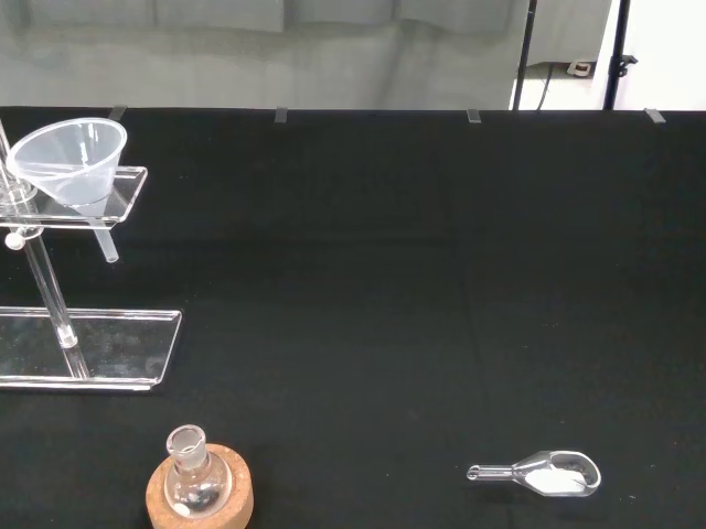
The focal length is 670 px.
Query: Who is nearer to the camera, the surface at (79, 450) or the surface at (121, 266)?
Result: surface at (79, 450)
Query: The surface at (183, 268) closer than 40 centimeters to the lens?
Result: No.
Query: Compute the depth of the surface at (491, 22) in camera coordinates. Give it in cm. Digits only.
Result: 139.6
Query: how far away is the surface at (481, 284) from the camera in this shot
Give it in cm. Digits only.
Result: 75.5
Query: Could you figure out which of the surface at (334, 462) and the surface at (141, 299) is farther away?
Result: surface at (141, 299)
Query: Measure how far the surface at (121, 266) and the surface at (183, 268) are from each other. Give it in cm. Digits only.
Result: 6.9
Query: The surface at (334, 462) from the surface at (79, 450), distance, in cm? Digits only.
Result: 21.7
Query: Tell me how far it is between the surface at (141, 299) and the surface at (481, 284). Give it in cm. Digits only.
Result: 37.1
